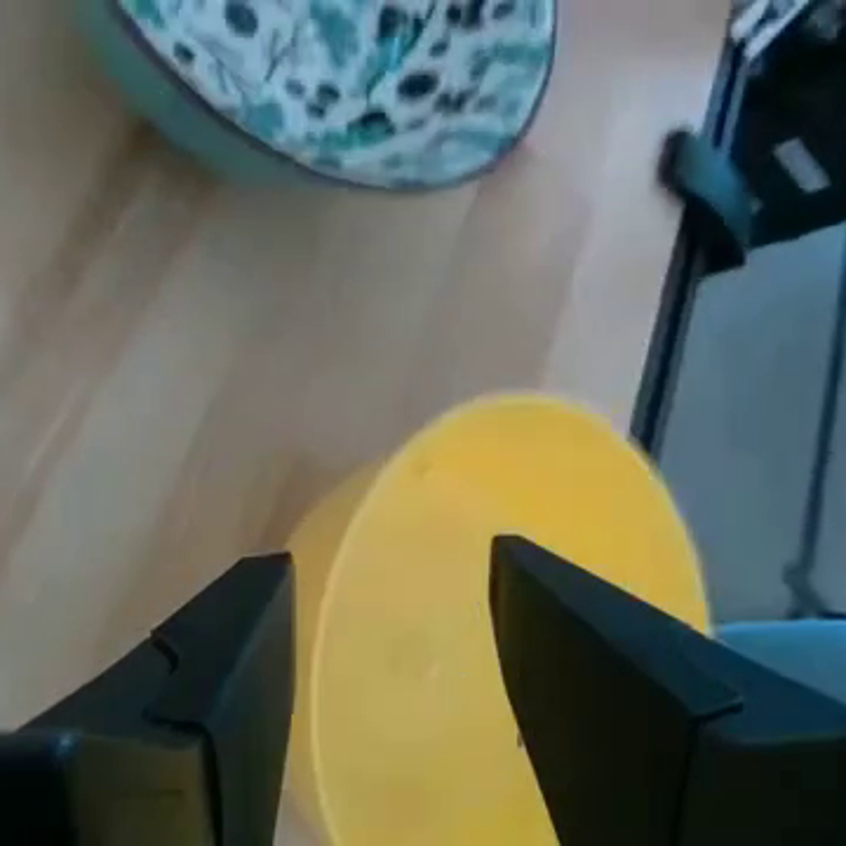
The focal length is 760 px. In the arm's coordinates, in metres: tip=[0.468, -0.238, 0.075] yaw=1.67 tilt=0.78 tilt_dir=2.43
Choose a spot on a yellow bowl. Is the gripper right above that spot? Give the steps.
Yellow bowl: pixel (433, 762)
Going straight down, the gripper lands at: (176, 560)
Offset right in the picture ≈ 0.063 m
Offset up in the picture ≈ -0.050 m
Picture right, in the arm's axes = (cos(yaw), sin(yaw)) = (cos(1.67), sin(1.67)) = (-0.099, 0.995)
Picture up, in the arm's axes = (-sin(yaw), cos(yaw)) = (-0.995, -0.099)
Move = offset right · picture right + offset up · picture up = 0.063 · (-0.099, 0.995) + (-0.050) · (-0.995, -0.099) = (0.044, 0.068) m
Target = tip + move = (0.468, -0.238) + (0.044, 0.068) = (0.512, -0.170) m
Length of the move = √(0.044² + 0.068²) = 0.081 m
Lined up (within 0.02 m)? 0.081 ≥ 0.02, so no
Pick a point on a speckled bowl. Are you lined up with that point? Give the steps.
Speckled bowl: pixel (353, 92)
Going straight down, the gripper lands at: (176, 560)
Offset right in the picture ≈ 0.037 m
Offset up in the picture ≈ 0.115 m
Picture right, in the arm's axes = (cos(yaw), sin(yaw)) = (cos(1.67), sin(1.67)) = (-0.099, 0.995)
Picture up, in the arm's axes = (-sin(yaw), cos(yaw)) = (-0.995, -0.099)
Move = offset right · picture right + offset up · picture up = 0.037 · (-0.099, 0.995) + 0.115 · (-0.995, -0.099) = (-0.118, 0.025) m
Target = tip + move = (0.468, -0.238) + (-0.118, 0.025) = (0.350, -0.213) m
Length of the move = √((-0.118)² + 0.025²) = 0.121 m
Lined up (within 0.02 m)? 0.121 ≥ 0.02, so no
